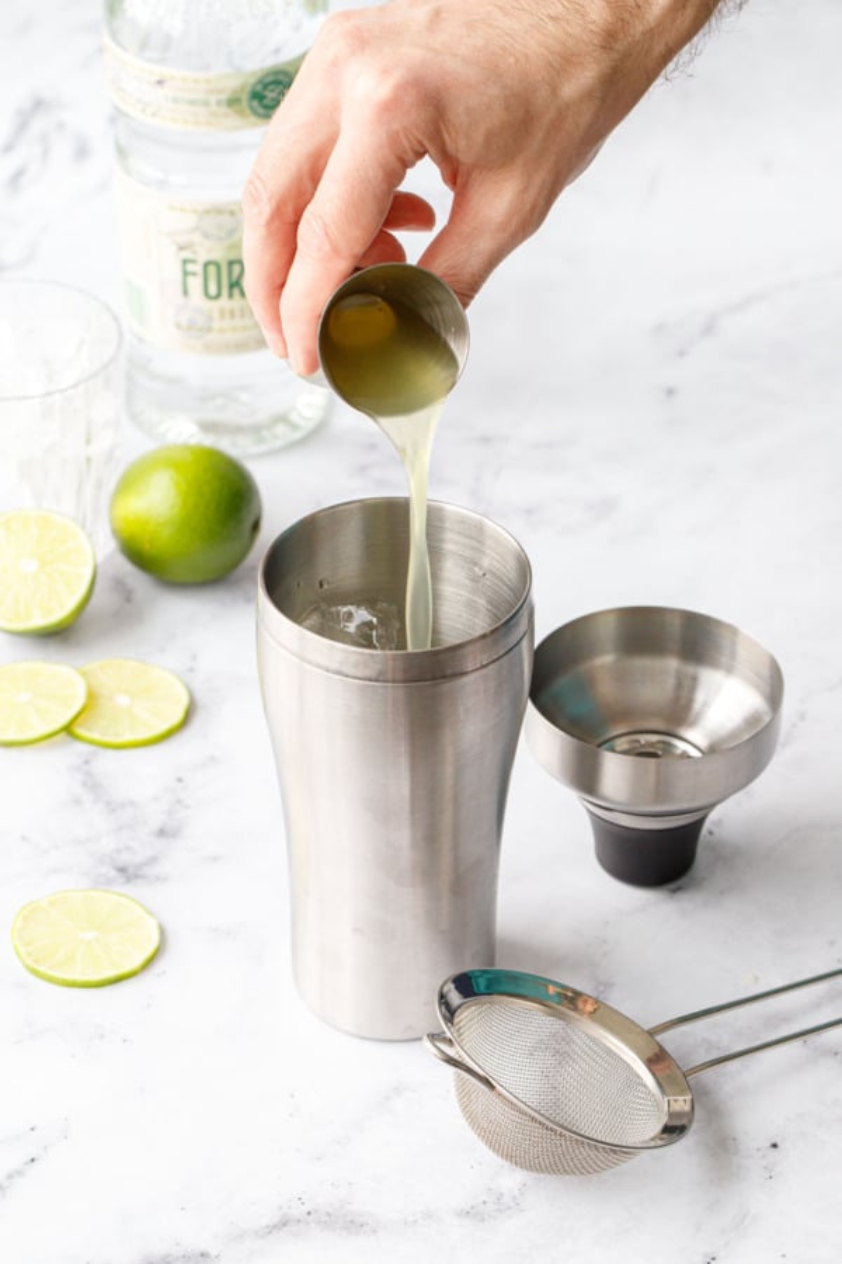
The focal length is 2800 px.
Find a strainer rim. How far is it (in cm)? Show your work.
Position in the image: (583, 1021)
Endpoints: (445, 979), (692, 1114)
Span in the image = √((692 − 445)² + (1114 − 979)²) = 281 px
Actual span ≈ 9.0 cm
Depth = focal length × actual span ÷ span in the image = 2800 × 9.0 ÷ 281 = 89.7 cm
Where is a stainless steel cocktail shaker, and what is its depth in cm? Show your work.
Position in the image: (393, 756)
Endpoints: (385, 1038), (402, 499)
Span in the image = √((402 − 385)² + (1038 − 499)²) = 539 px
Actual span ≈ 17.1 cm
Depth = focal length × actual span ÷ span in the image = 2800 × 17.1 ÷ 539 = 88.8 cm
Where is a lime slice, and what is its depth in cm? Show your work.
Position in the image: (84, 937)
Endpoints: (11, 938), (160, 937)
Span in the image = √((160 − 11)² + (938 − 937)²) = 149 px
Actual span ≈ 5.1 cm
Depth = focal length × actual span ÷ span in the image = 2800 × 5.1 ÷ 149 = 95.8 cm
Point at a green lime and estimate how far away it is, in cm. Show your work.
Position in the image: (185, 513)
Endpoints: (111, 510), (258, 516)
Span in the image = √((258 − 111)² + (516 − 510)²) = 147 px
Actual span ≈ 5.8 cm
Depth = focal length × actual span ÷ span in the image = 2800 × 5.8 ÷ 147 = 110.5 cm
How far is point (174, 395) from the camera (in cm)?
130.6
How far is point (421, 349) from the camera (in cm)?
92.9
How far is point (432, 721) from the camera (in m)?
0.85
